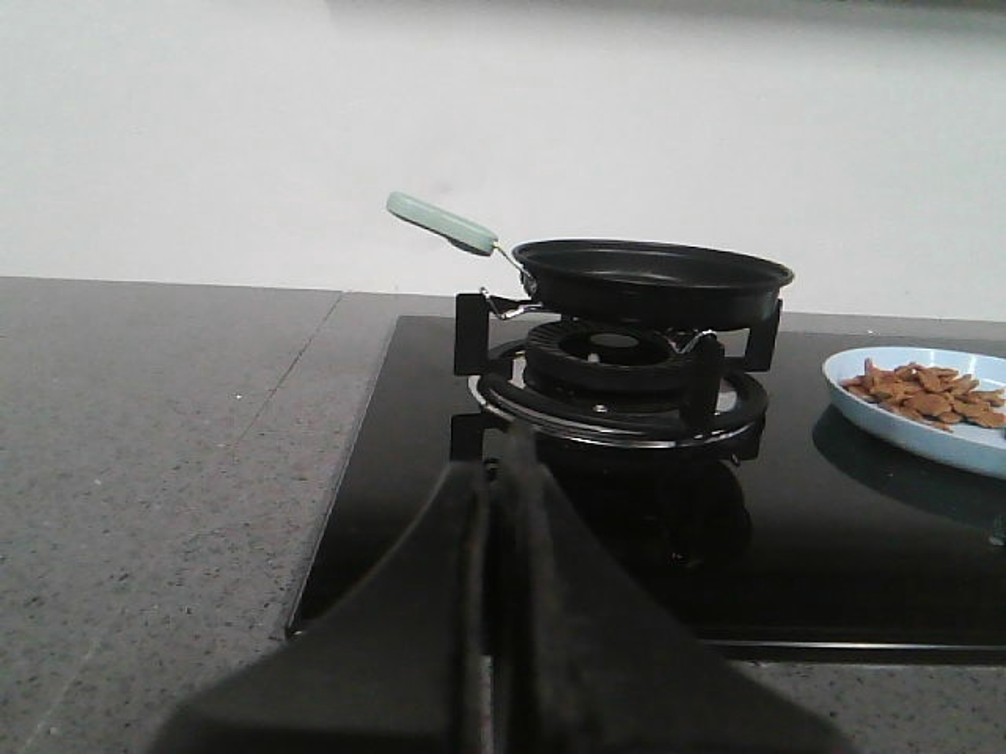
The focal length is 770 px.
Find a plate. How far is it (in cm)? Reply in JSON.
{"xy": [976, 448], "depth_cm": 38.2}
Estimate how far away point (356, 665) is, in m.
0.063
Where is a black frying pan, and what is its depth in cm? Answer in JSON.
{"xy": [662, 286], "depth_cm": 38.5}
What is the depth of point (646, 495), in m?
0.357
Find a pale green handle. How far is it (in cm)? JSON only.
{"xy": [466, 234], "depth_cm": 42.2}
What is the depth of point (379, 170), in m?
0.702
